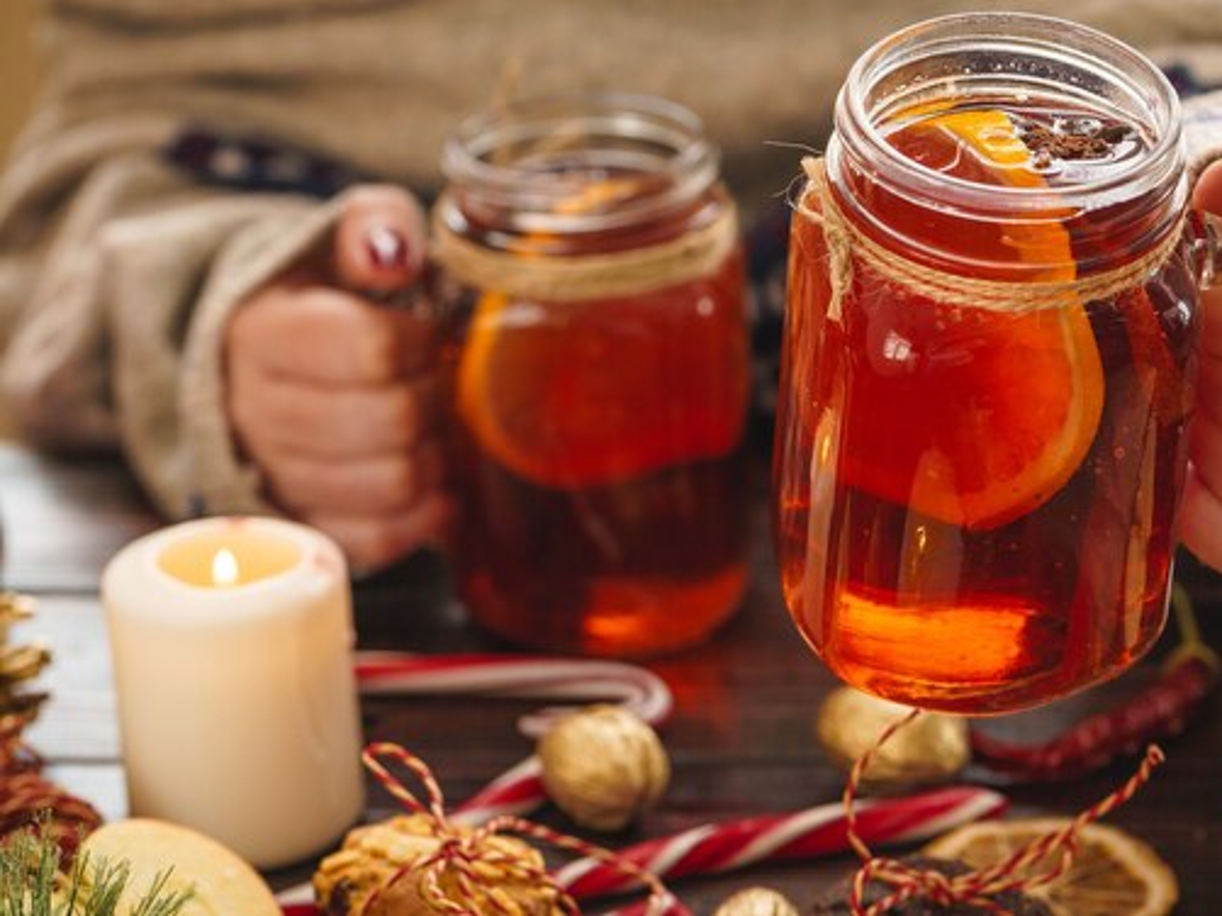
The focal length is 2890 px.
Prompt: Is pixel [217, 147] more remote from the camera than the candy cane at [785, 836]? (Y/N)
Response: Y.

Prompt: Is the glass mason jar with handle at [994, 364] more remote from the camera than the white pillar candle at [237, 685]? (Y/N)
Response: N.

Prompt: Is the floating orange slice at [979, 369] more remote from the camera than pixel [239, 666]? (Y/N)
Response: N.

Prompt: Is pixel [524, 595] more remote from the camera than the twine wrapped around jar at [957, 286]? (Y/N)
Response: Y.

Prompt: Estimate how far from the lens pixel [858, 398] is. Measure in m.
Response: Somewhere near 0.542 meters.

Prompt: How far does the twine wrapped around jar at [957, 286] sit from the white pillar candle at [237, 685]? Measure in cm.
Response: Approximately 20.8 centimeters.

